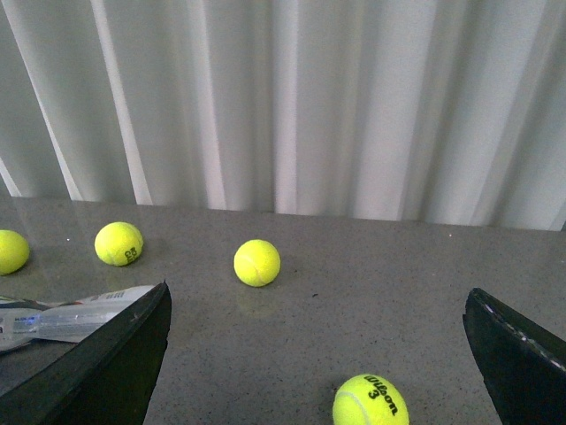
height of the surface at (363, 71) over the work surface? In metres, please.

0.272

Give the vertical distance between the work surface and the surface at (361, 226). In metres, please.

0.000

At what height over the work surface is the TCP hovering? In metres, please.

0.281

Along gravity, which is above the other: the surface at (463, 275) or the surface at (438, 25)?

surface at (438, 25)

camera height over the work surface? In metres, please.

0.350

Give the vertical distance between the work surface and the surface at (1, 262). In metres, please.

0.033

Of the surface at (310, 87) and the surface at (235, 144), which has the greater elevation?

surface at (310, 87)

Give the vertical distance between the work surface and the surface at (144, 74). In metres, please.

0.264

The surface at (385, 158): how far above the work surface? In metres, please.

0.127

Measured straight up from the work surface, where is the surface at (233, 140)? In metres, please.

0.148

